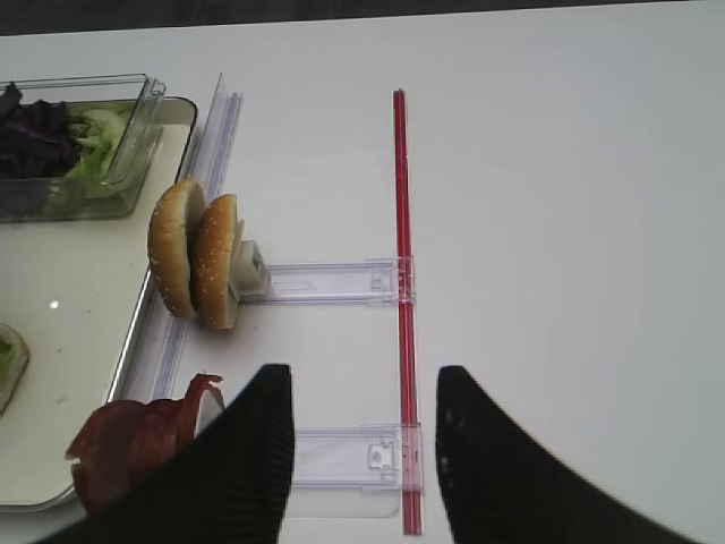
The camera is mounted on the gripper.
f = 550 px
Give the lateral move that would center the gripper on the seeded bun tops at x=195, y=271. (Unit: centimeters)
=> left 10.2cm
How much lateral travel brings the tool tip in line with the meat patties at x=142, y=443 (centimeters)?
=> left 10.6cm
depth from camera for the seeded bun tops at x=195, y=271
(Unit: centimeters)
=> 33.9cm
What's the approach distance from the fingertips to the meat patties at x=142, y=443 (centimeters)?
=> 11.1cm
If I want the jaws centered on the meat patties at x=142, y=443 vertically in the wrist view, how far up or down do I go (centimeters)?
=> down 11.4cm
